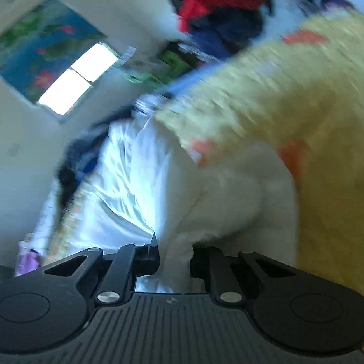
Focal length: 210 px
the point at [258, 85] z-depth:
38.3 cm
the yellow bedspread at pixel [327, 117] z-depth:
21.8 cm
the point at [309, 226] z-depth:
17.1 cm
